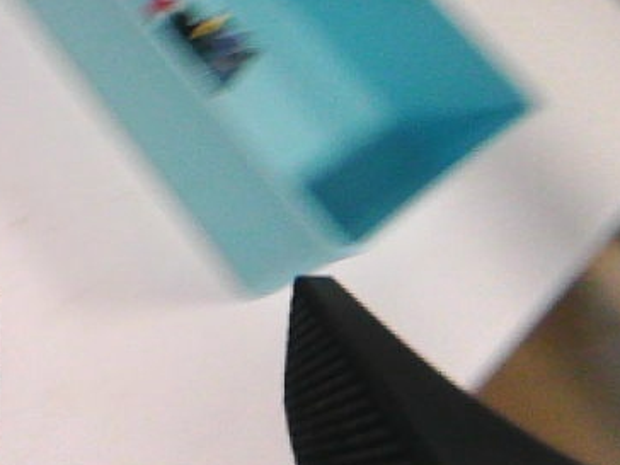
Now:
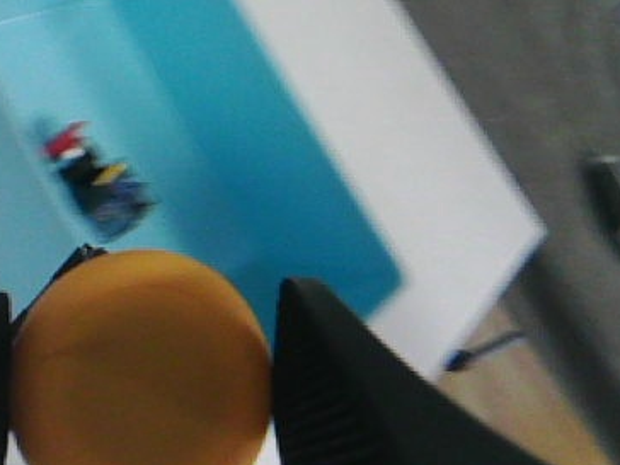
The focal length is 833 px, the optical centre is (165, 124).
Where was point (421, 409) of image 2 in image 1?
on the gripper
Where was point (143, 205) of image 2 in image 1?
[253, 47]
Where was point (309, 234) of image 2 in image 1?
[431, 73]
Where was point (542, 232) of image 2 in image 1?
out of view
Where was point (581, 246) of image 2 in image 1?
out of view
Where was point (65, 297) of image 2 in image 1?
moved
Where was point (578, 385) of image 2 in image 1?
out of view
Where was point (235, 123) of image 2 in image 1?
out of view
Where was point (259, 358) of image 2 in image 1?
on the gripper
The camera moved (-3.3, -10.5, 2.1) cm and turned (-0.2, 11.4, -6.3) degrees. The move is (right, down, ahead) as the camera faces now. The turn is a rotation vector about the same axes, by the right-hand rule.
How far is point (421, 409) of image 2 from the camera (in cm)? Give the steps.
In image 1: it moves with the camera, so can't triangulate
Depth by eye ≈ 8.2 cm
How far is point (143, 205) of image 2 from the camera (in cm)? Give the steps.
In image 1: (253, 47)
Lens distortion: small
Corrected for the turn = (253, 47) rotated by (0.2, -11.4, 6.3) degrees = (95, 45)
Shift in y = 45 - 205 = -160 px
Pixels from centre = 45 - 124 = -79 px
Depth = (focal length × move down - pixels from centre × move ahead) / shift = (833 × (-10.5) - (-79) × 2.1) / (-160) = (-8746.5 - (-165.9)) / (-160) = -8580.6 / (-160) = 53.6 cm
